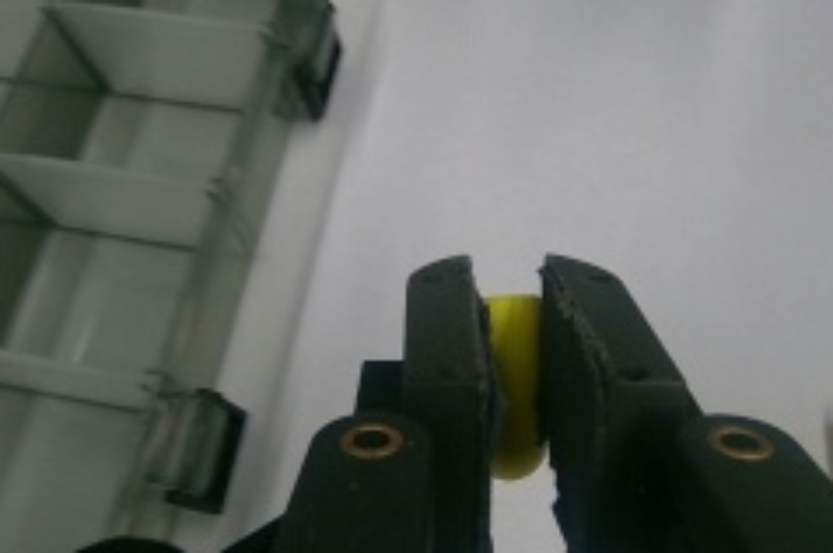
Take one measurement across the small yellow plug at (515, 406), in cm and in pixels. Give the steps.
Actual span: about 2.3 cm
Edge pixels: (512, 295), (517, 477)
Apparent span = sqrt((517 - 512)^2 + (477 - 295)^2) = 182 px
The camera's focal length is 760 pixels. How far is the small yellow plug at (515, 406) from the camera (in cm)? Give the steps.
Depth = focal length * actual span / apparent span = 760 * 2.3 / 182 = 9.6 cm
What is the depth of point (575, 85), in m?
0.245
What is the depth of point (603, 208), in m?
0.228
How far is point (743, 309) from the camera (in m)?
0.216
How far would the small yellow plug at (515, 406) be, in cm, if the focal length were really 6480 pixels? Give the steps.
Depth = focal length * actual span / apparent span = 6480 * 2.3 / 182 = 81.9 cm
